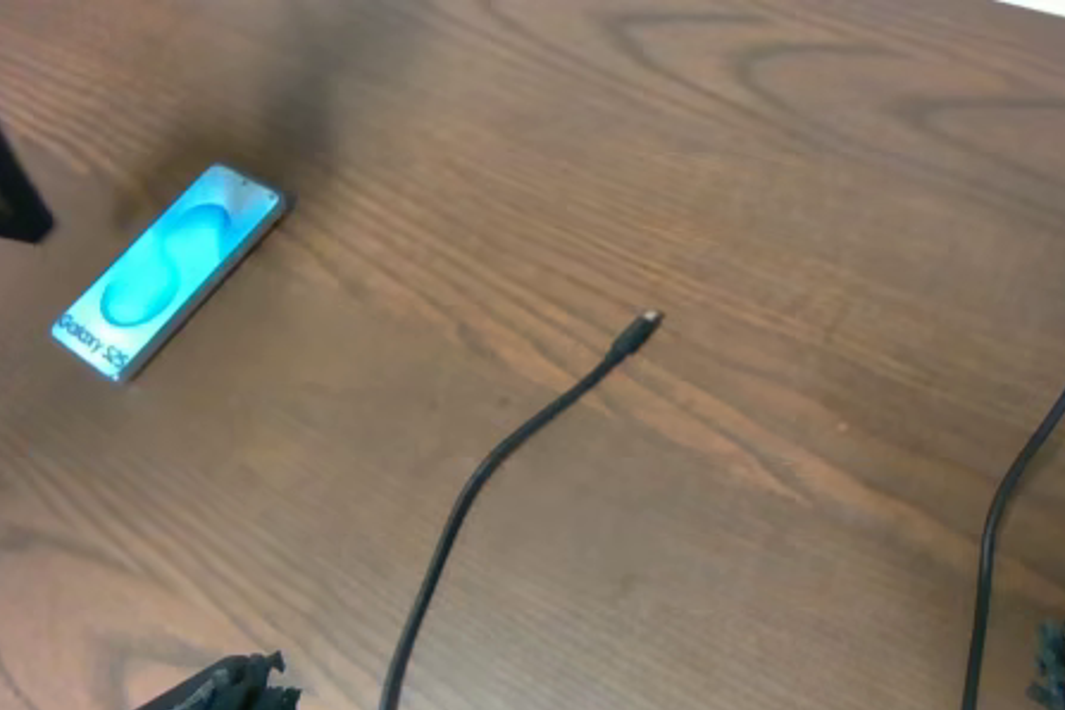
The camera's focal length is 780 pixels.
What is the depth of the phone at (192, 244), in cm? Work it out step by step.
Real span ≈ 14.2 cm
Edge pixels: (84, 360), (254, 179)
Span in pixels = √((254 − 84)² + (360 − 179)²) = 248 px
Depth = focal length × real span / span in pixels = 780 × 14.2 / 248 = 44.7 cm
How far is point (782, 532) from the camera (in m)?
0.352
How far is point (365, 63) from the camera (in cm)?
51.7
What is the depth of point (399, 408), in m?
0.403
